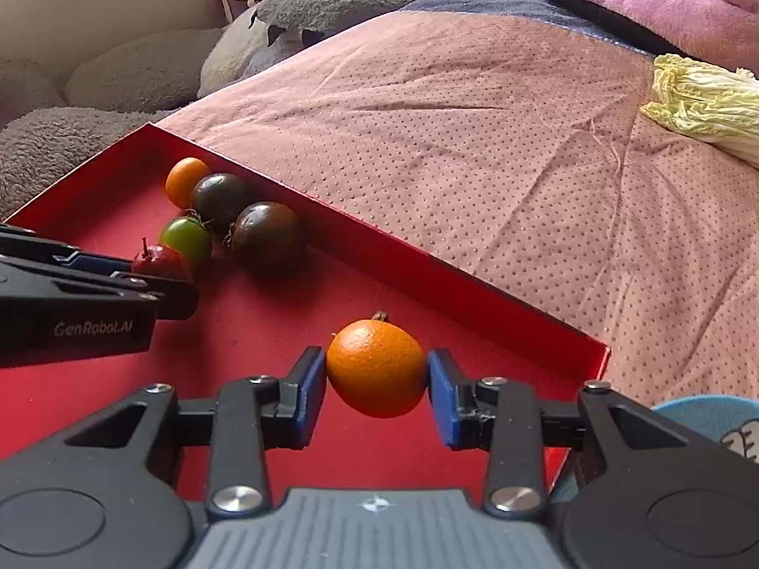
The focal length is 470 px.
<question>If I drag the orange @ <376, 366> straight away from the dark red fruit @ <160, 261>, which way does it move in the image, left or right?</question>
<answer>right</answer>
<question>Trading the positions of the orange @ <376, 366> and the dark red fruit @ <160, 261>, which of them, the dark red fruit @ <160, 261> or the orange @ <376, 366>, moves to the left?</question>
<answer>the orange</answer>
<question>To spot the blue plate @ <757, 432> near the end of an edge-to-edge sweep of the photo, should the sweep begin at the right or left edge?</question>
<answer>left</answer>
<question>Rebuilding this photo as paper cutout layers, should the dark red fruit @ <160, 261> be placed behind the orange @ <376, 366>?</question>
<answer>yes</answer>
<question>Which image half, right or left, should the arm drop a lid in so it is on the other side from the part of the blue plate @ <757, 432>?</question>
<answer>left</answer>
